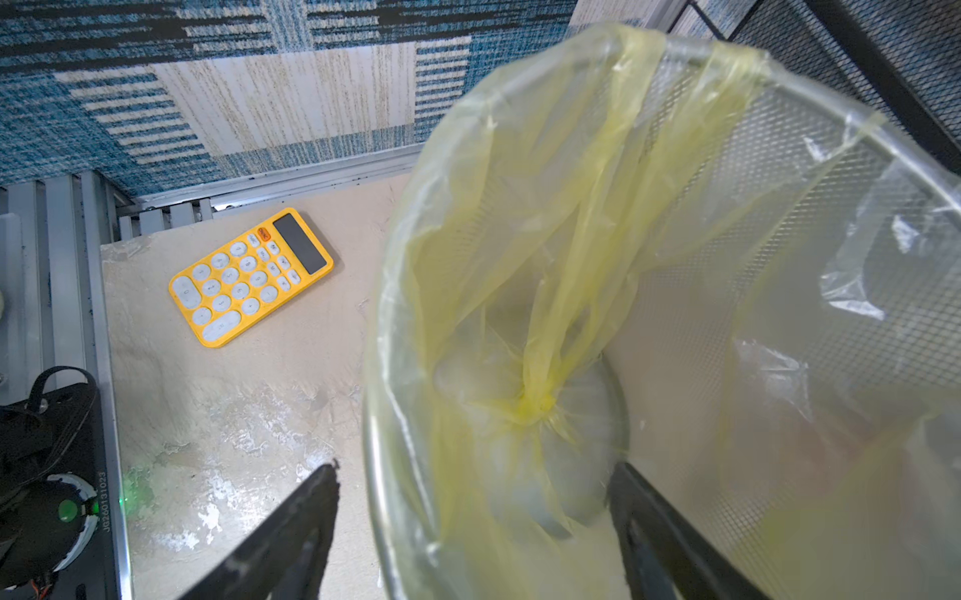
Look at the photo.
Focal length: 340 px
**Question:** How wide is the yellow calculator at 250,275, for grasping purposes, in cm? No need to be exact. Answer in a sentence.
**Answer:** To grasp the yellow calculator at 250,275, the gripper must open about 8 centimetres.

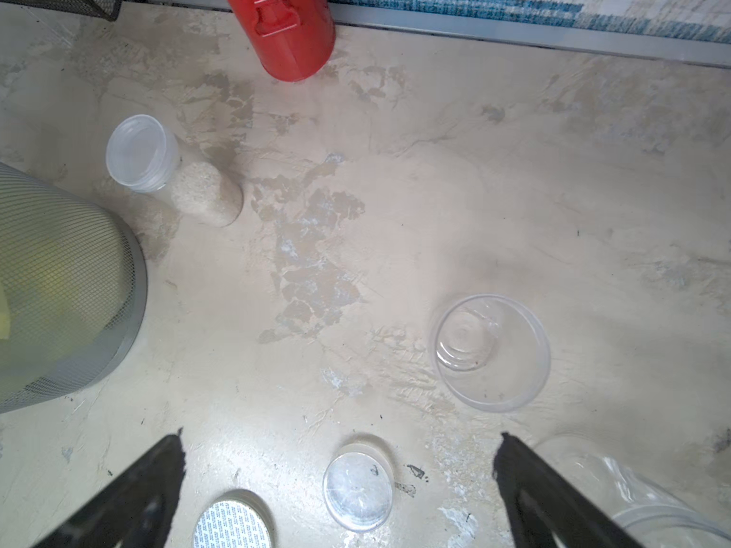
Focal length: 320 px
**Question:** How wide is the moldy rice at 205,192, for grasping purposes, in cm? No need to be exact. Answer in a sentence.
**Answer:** To grasp the moldy rice at 205,192, the gripper must open about 5 centimetres.

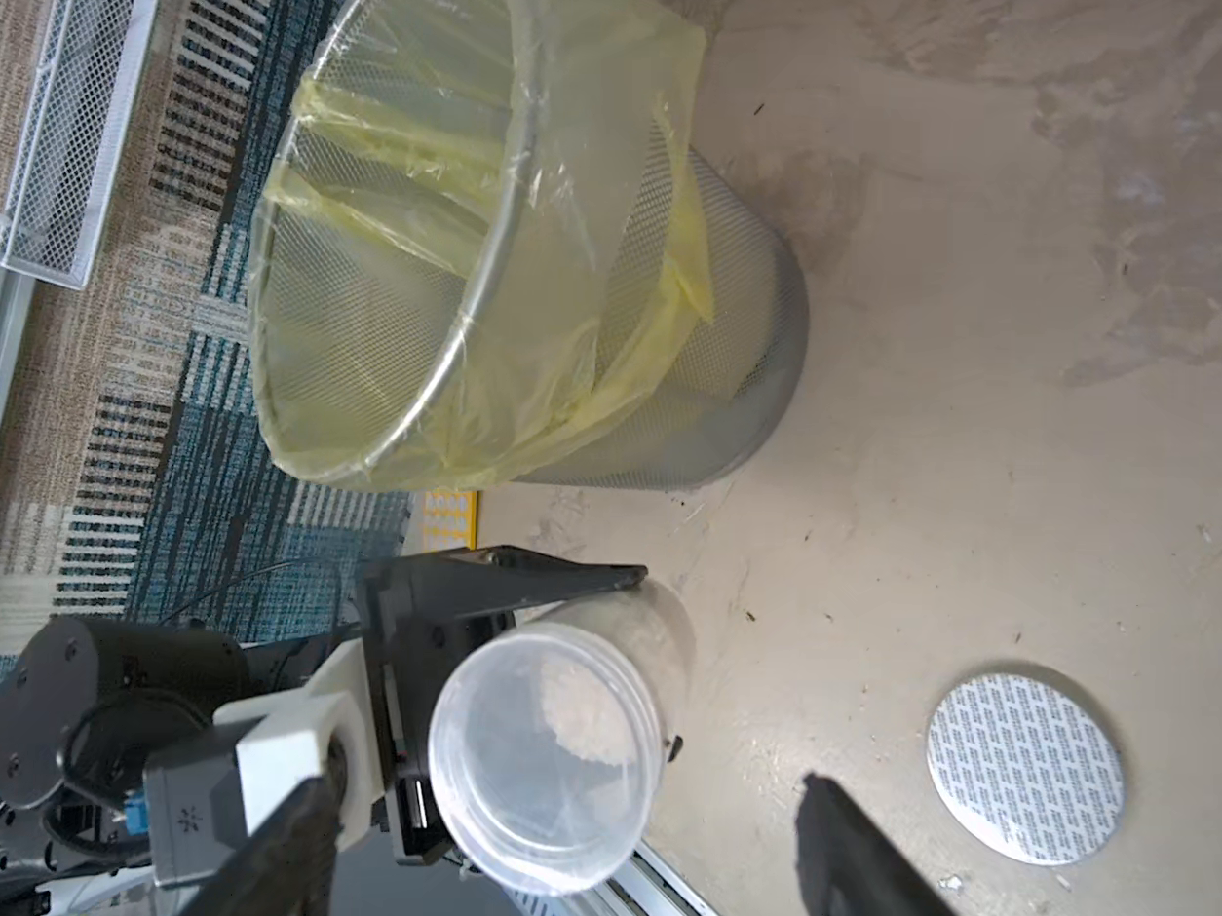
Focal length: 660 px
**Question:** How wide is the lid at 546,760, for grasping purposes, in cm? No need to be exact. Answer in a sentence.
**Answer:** To grasp the lid at 546,760, the gripper must open about 5 centimetres.

